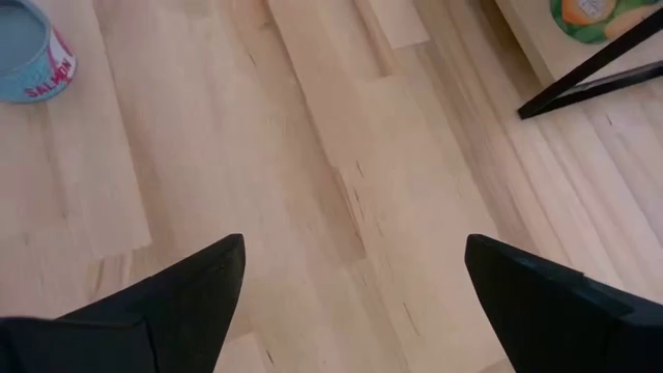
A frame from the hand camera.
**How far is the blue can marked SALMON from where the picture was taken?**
22.1 centimetres

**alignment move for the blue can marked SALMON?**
left 20.6 centimetres, then up 5.8 centimetres

